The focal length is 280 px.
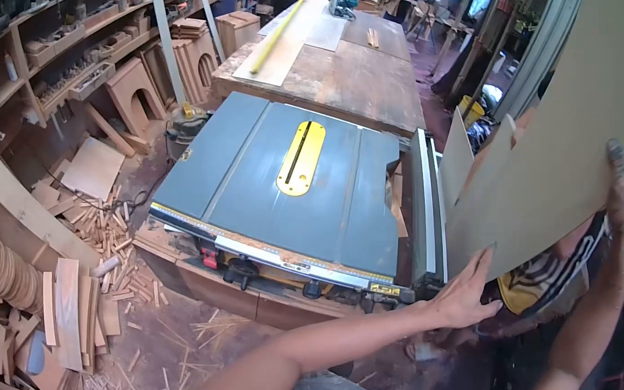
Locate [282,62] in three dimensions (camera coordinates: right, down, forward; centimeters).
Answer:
(-14.4, -63.5, 123.1)

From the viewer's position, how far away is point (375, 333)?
0.363 meters

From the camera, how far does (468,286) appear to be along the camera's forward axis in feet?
1.184

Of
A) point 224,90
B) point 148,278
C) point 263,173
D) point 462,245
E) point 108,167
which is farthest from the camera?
point 108,167

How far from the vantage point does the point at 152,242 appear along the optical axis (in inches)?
35.39

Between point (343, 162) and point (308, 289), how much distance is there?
1.381ft

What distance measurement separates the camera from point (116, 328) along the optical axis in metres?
1.098

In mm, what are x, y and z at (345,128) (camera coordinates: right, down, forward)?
(124, -240, 992)

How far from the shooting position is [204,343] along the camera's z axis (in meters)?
1.205

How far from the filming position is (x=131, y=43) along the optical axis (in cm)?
139.3

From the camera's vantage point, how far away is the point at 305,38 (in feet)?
4.929

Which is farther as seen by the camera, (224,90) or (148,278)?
(148,278)

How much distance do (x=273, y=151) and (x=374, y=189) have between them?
33.0 centimetres

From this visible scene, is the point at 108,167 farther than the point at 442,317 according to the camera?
Yes

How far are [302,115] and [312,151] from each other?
18.6 cm

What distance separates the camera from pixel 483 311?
34.1cm

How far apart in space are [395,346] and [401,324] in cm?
120.6

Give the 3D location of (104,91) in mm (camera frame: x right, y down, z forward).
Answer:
(-1489, -697, 1472)

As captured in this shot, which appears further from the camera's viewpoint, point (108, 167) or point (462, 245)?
point (108, 167)

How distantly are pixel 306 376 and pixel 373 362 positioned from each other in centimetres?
104.8

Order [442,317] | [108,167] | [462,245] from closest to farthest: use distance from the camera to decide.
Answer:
[442,317]
[462,245]
[108,167]

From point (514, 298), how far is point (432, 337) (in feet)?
2.470

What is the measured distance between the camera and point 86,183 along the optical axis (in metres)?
1.391
